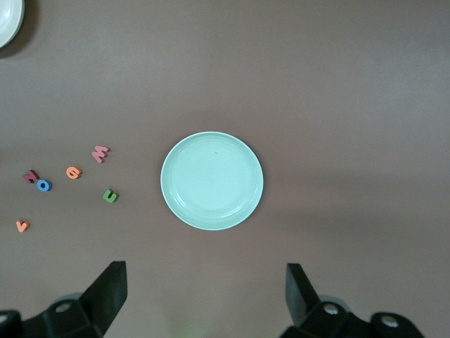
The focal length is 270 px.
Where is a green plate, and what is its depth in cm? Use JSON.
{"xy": [211, 180], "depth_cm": 54.7}
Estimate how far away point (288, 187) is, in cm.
54.6
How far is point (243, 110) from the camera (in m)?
0.515
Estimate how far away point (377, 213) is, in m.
0.549
